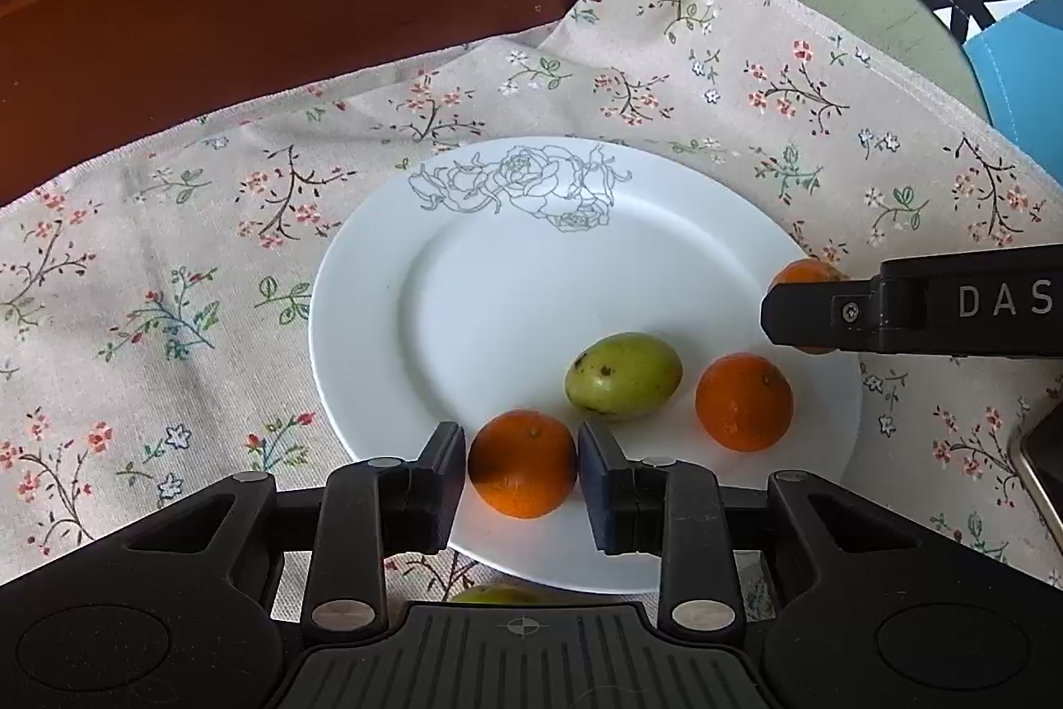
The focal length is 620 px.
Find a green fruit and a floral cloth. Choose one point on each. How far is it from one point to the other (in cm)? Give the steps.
Green fruit: pixel (627, 375), depth ≈ 18.4 cm
Floral cloth: pixel (100, 349), depth ≈ 18.9 cm
Offset across the image ≈ 18.9 cm
Depth offset = 18.9 − 18.4 = 0.5 cm
Distance = √(offset across the image² + depth offset²) = √(18.9² + 0.5²) = 18.9 cm
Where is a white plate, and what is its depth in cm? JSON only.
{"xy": [471, 278], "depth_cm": 23.1}
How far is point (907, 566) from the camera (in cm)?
6.1
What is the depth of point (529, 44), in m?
0.352
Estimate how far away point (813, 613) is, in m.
0.056
